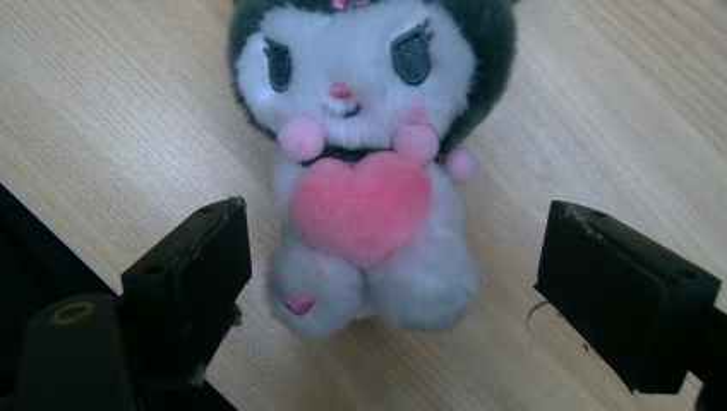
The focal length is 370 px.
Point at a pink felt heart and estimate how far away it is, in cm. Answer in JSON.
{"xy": [359, 202], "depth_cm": 8.2}
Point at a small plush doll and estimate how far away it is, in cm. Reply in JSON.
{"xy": [372, 76], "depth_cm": 8.6}
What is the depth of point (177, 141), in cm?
13.0
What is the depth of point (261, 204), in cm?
13.1
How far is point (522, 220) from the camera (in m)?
0.133
